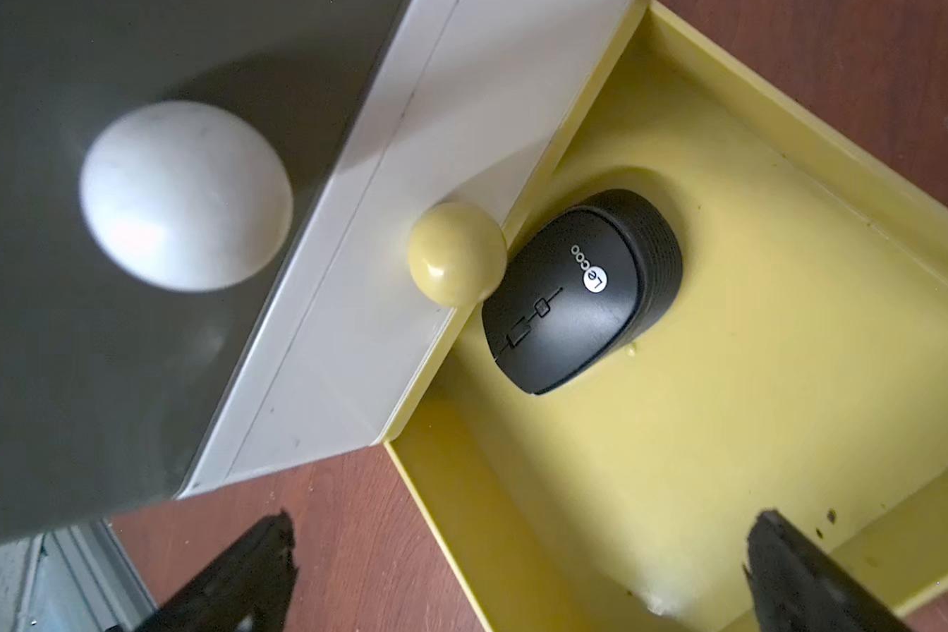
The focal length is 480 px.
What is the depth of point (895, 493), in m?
0.162
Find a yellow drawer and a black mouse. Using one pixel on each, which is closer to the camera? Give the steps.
Yellow drawer: at (867, 379), depth ≈ 16.9 cm
Black mouse: at (590, 285), depth ≈ 18.9 cm
Depths: 16.9 < 18.9
Answer: yellow drawer
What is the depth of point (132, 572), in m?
0.438
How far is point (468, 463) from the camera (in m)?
0.233
